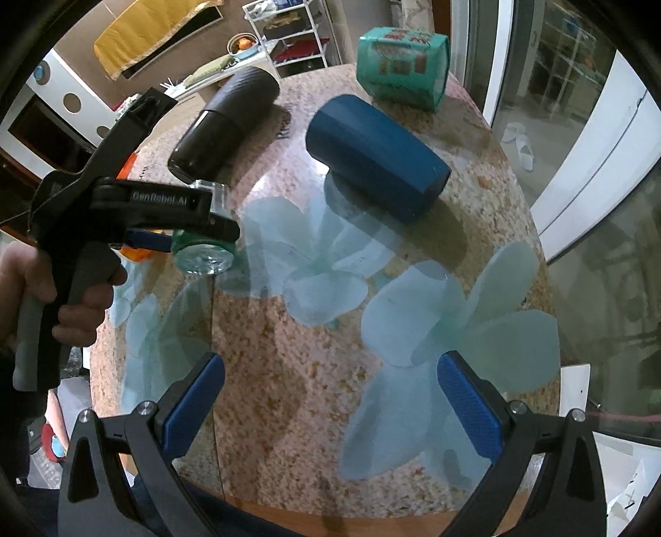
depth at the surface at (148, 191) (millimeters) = 113
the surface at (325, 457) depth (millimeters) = 175
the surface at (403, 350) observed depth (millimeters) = 187
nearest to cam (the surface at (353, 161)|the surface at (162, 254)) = surface at (353, 161)
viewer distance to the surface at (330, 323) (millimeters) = 206
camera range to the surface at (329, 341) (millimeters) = 202
